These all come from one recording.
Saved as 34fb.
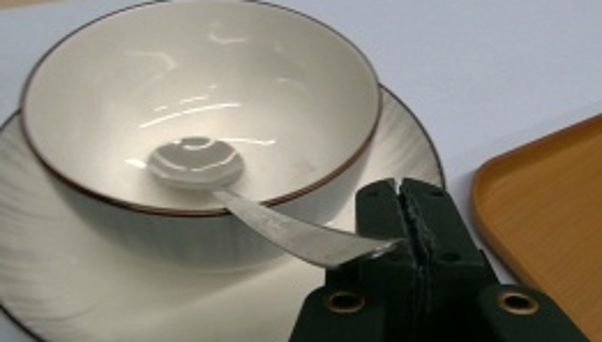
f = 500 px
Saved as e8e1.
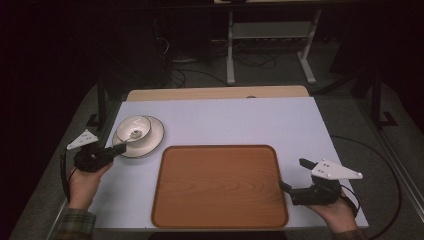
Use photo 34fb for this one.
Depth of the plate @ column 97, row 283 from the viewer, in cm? 19.0cm
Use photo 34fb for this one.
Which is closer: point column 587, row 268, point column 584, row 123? Point column 587, row 268
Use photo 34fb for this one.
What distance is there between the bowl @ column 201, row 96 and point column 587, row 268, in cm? 18.9cm
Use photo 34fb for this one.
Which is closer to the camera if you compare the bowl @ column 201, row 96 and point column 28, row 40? The bowl @ column 201, row 96
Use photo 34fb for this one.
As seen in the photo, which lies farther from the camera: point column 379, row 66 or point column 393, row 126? Point column 379, row 66
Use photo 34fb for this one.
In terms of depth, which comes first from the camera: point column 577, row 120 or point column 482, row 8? Point column 577, row 120
